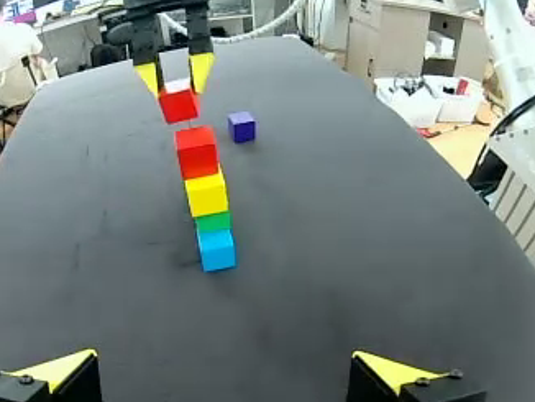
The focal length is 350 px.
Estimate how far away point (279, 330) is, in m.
0.278
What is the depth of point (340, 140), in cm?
45.9
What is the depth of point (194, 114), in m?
0.303
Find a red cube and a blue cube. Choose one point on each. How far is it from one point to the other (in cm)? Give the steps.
Red cube: pixel (197, 148), depth ≈ 26.0 cm
Blue cube: pixel (215, 243), depth ≈ 30.8 cm
Difference in the image plane ≈ 7.6 cm
Depth difference = 30.8 - 26.0 = 4.8 cm
Distance = √(difference in the image plane² + depth difference²) = √(7.6² + 4.8²) = 9.0 cm
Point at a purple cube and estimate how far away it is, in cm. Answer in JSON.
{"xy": [242, 123], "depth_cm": 44.8}
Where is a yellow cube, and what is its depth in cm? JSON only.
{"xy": [209, 199], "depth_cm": 27.7}
